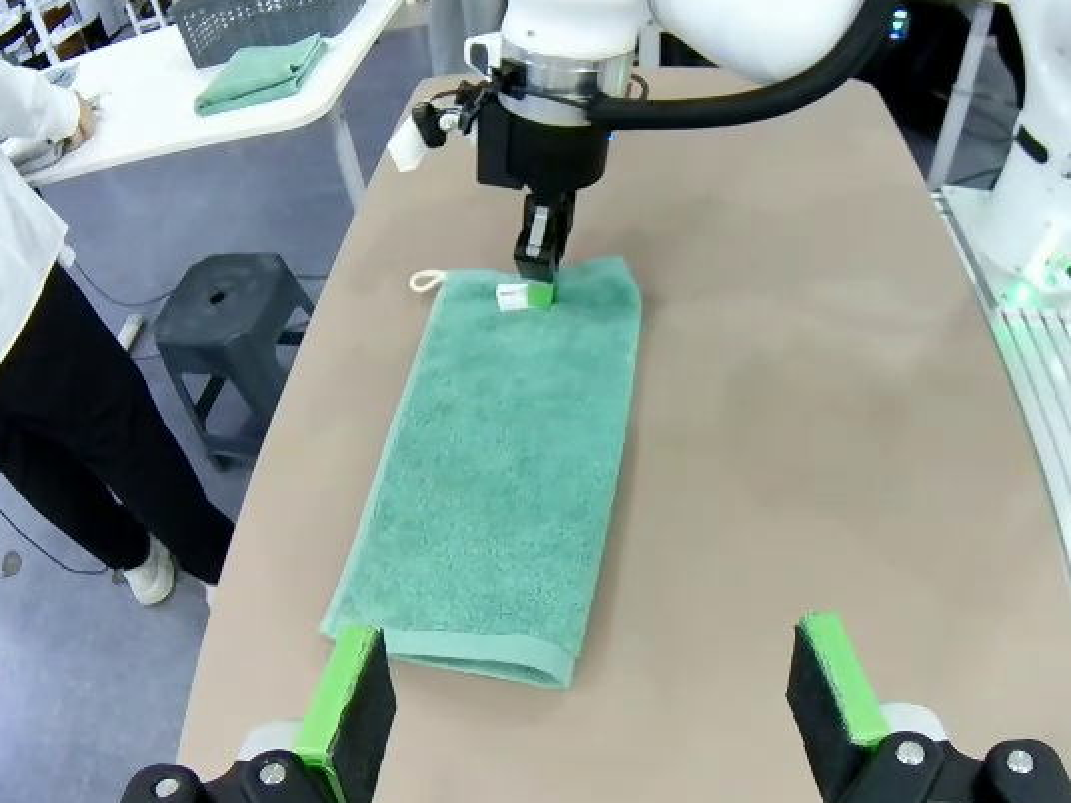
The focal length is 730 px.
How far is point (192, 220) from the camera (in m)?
2.223
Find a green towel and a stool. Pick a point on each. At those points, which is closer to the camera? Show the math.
Green towel: pixel (474, 566), depth ≈ 45.6 cm
Stool: pixel (220, 326), depth ≈ 129.7 cm
Depths: 45.6 < 129.7
Answer: green towel
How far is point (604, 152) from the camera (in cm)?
46.6
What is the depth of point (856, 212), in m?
0.661
